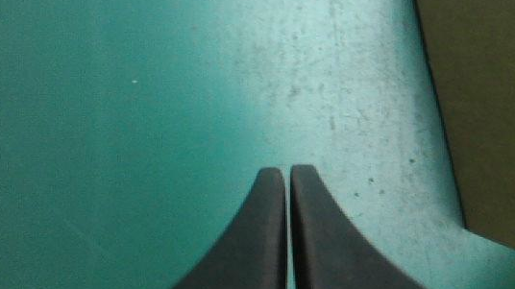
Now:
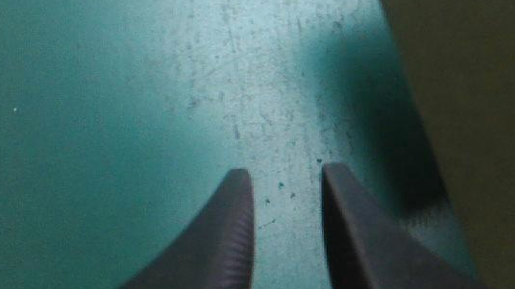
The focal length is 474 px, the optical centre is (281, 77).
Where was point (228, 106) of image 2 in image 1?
[326, 97]
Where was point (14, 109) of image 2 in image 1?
[134, 81]
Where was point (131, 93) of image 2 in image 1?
[237, 76]
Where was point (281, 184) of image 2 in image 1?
[371, 180]
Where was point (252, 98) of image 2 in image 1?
[350, 92]
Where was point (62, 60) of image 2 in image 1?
[180, 39]
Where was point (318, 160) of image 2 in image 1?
[411, 161]
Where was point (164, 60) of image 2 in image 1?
[270, 48]
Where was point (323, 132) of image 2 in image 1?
[418, 133]
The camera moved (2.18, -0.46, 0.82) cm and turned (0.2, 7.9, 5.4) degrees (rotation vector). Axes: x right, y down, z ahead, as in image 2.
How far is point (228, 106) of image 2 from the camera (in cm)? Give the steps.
In image 1: (326, 97)
Lens distortion: small
Corrected for the turn = (326, 97) rotated by (-0.2, -7.9, -5.4) degrees = (262, 97)
Parallax in x = 262 - 228 = 34 px
Pixels from centre = 262 - 281 = -19 px
Depth = (focal length · move right - pixels from centre · move ahead) / parallax = (474 · 2.18 - (-19) · 0.82) / 34 = (1033.32 - (-15.58)) / 34 = 1048.9 / 34 = 30.9 cm
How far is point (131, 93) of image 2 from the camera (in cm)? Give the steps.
In image 1: (237, 76)
Lens distortion: small
Corrected for the turn = (237, 76) rotated by (-0.2, -7.9, -5.4) degrees = (170, 85)
Parallax in x = 170 - 131 = 39 px
Pixels from centre = 170 - 281 = -111 px
Depth = (focal length · move right - pixels from centre · move ahead) / parallax = (474 · 2.18 - (-111) · 0.82) / 39 = (1033.32 - (-91.02)) / 39 = 1124.34 / 39 = 28.8 cm
